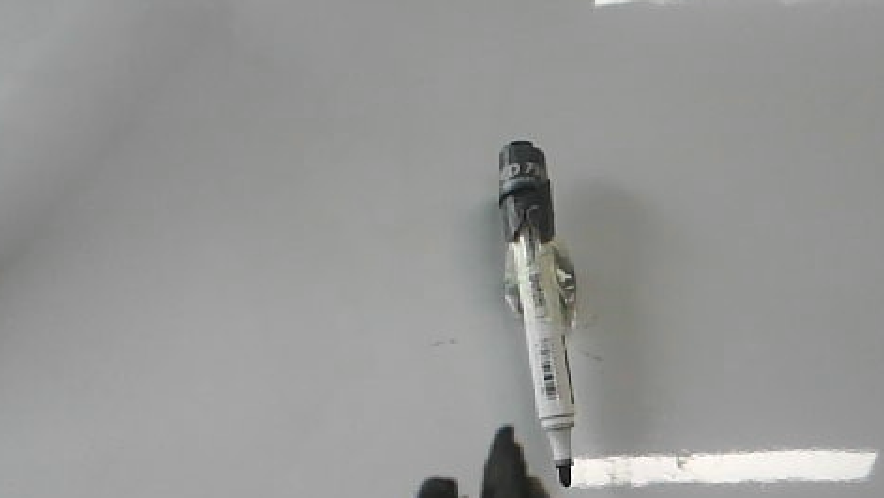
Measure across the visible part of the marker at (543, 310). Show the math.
Actual size: about 12.6 cm
Edges: (529, 142), (556, 466)
Size in pixels = sqrt((556 - 529)^2 + (466 - 142)^2) = 325 px
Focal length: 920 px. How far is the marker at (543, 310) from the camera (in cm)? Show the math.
Distance = focal length * actual size / size in pixels = 920 * 12.6 / 325 = 35.7 cm
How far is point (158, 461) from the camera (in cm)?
36.7
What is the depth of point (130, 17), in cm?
41.6
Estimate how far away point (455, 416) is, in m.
0.368
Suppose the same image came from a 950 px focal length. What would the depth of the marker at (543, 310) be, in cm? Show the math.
Distance = focal length * actual size / size in pixels = 950 * 12.6 / 325 = 36.8 cm
